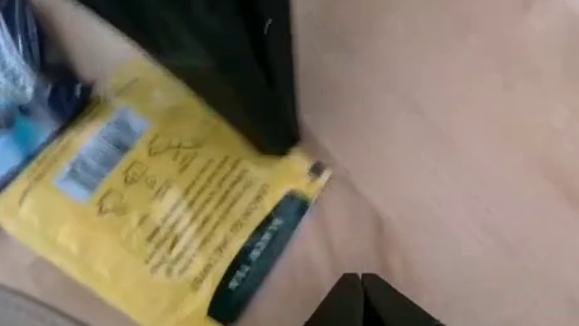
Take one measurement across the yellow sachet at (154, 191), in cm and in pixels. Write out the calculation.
Physical size ~ 7.4 cm
Edge pixels: (66, 130), (268, 270)
Apparent size = sqrt((268 - 66)**2 + (270 - 130)**2) = 246 px
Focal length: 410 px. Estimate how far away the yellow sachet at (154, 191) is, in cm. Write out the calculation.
Distance = focal length * physical size / apparent size = 410 * 7.4 / 246 = 12.3 cm
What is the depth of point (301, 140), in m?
0.122
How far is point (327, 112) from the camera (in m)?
0.124
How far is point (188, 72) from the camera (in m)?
0.098
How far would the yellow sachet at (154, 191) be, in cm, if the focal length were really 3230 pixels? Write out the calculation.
Distance = focal length * physical size / apparent size = 3230 * 7.4 / 246 = 97.2 cm
